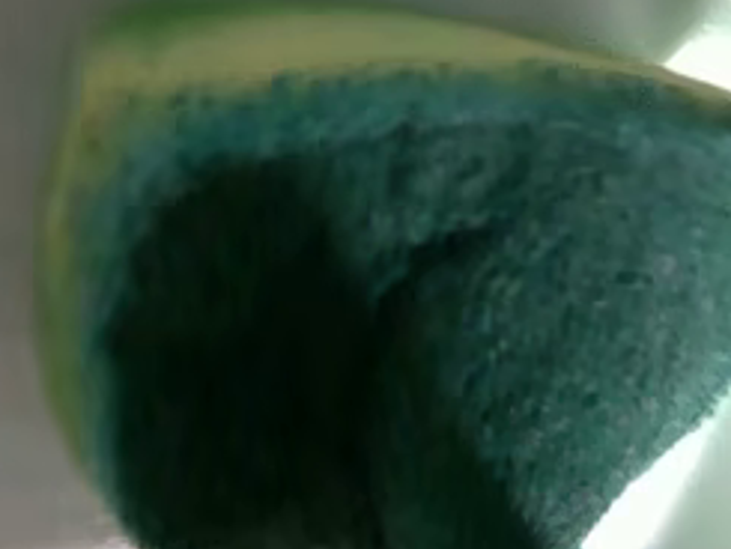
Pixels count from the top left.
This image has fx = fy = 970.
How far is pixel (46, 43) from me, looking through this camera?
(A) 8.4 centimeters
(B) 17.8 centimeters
(A)
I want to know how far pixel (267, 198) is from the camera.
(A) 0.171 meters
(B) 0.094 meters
(B)
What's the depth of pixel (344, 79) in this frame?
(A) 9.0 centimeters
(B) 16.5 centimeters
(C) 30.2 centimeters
(A)
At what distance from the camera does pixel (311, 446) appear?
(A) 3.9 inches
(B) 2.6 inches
(A)
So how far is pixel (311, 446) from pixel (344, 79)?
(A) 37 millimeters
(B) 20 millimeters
(A)
